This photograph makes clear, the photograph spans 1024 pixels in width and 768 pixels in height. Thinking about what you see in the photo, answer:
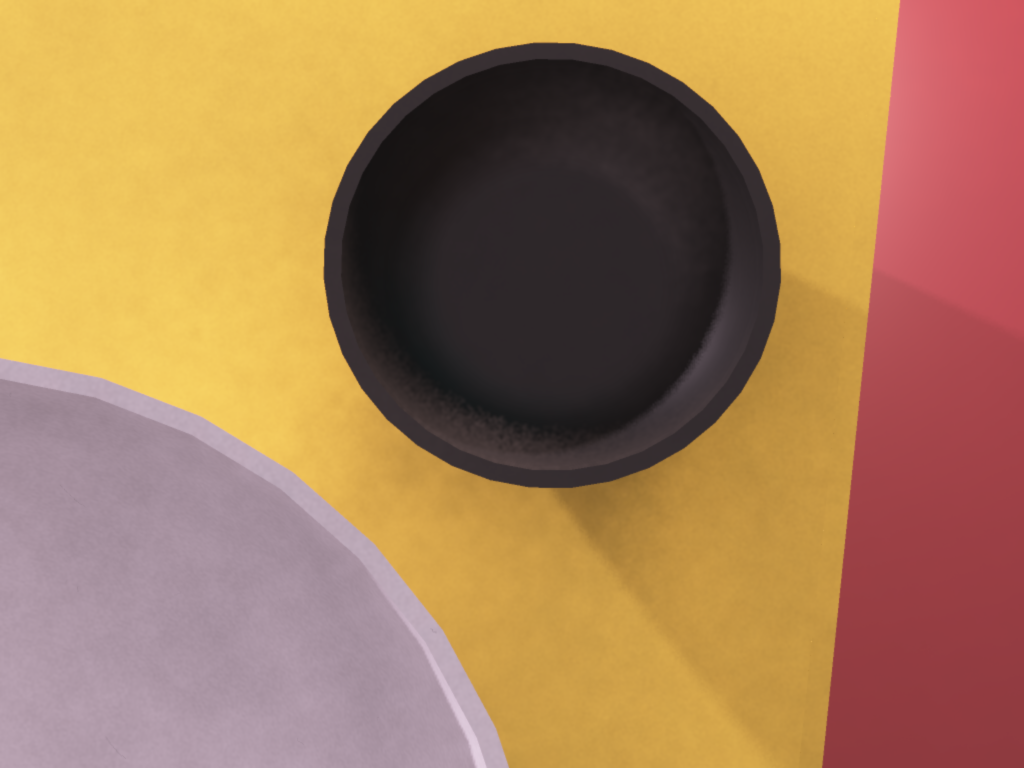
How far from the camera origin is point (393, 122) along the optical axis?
0.343 meters

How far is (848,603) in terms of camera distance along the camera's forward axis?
79.4 centimetres

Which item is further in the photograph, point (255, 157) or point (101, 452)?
point (255, 157)

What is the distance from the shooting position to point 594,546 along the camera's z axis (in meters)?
0.353

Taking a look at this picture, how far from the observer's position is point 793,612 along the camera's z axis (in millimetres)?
351

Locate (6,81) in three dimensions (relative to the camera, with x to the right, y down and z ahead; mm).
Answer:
(-93, -56, 368)

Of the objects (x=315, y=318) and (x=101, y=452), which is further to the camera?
(x=315, y=318)

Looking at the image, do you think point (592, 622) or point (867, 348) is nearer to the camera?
point (592, 622)

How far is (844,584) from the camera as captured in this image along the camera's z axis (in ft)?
2.610

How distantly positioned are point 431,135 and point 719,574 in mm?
92

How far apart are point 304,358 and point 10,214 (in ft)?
0.197

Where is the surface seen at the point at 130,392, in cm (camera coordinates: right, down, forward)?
(-5.5, 0.1, 29.2)

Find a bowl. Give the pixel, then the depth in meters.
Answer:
(552, 265), 0.358 meters

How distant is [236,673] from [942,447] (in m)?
0.519

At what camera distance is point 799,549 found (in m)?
0.353

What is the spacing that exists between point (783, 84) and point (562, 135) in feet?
0.142

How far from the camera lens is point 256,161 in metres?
0.365

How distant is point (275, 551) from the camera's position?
313 mm
